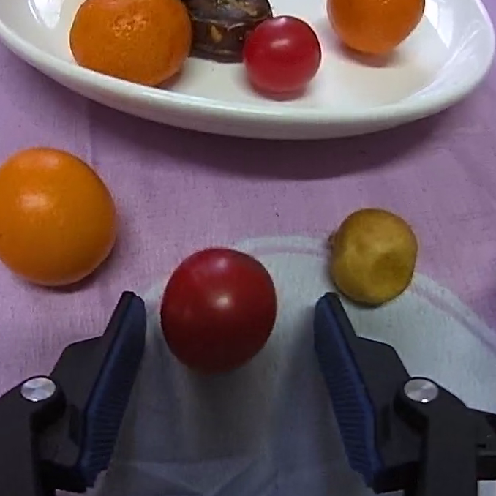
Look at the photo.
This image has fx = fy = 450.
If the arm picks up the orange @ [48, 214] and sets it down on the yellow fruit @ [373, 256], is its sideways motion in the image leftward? No.
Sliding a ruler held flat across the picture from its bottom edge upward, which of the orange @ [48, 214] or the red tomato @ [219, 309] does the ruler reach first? The red tomato.
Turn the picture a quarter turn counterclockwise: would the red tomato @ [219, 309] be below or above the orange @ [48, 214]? Above.
